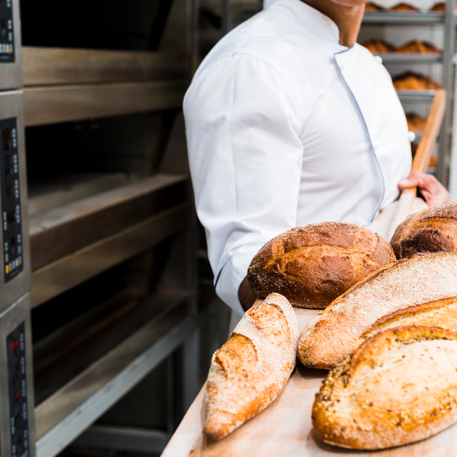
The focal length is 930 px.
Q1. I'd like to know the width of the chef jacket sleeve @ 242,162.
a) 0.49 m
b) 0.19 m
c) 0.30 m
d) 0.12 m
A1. b)

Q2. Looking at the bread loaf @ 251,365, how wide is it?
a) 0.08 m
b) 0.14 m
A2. a)

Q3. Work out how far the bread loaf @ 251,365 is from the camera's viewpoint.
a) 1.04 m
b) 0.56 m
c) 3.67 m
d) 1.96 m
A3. a)

